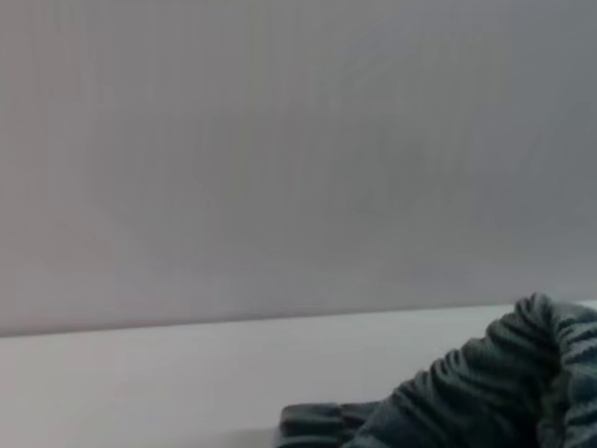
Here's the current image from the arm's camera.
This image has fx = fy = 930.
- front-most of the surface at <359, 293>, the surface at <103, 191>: The surface at <103, 191>.
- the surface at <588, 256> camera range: 33 cm.
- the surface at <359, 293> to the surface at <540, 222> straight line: 7 cm.
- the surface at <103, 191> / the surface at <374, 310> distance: 11 cm.
